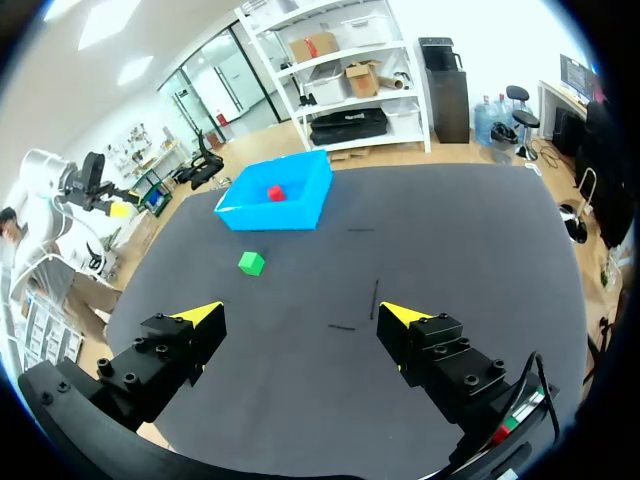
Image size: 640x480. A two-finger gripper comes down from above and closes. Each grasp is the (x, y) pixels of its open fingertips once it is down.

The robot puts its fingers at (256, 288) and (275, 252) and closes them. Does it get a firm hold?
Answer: No

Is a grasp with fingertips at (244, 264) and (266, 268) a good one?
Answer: Yes

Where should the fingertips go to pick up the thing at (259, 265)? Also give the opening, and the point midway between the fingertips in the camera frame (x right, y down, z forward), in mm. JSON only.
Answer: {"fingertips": [[245, 283], [261, 250]], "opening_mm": 72, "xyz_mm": [-100, 61, 373]}

